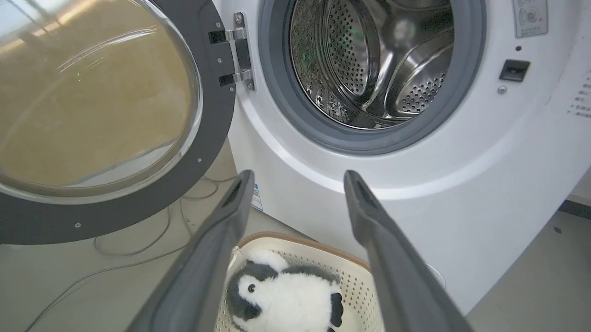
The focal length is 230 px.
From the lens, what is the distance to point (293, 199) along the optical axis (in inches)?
22.01

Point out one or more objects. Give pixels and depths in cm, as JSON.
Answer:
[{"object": "steel drum", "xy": [369, 59], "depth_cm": 66.6}]

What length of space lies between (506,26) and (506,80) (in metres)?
0.06

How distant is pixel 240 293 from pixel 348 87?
65.3 cm

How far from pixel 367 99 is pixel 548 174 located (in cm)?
53.9

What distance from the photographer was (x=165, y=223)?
28.98 inches

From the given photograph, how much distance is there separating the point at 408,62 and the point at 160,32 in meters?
0.58

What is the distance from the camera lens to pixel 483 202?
302mm

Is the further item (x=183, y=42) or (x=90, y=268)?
(x=90, y=268)

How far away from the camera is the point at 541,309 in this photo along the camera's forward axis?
44.9 cm

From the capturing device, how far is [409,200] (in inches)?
14.54

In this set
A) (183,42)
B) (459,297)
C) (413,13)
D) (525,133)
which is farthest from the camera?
(413,13)

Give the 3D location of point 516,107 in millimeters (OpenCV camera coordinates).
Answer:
(250, -64, 246)

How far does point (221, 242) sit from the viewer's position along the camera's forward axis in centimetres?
7.5

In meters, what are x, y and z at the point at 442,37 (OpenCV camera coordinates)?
(0.356, -0.305, 0.536)

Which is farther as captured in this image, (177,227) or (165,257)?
(177,227)

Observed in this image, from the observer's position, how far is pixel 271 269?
1.434ft

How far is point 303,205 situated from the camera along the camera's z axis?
1.800 ft
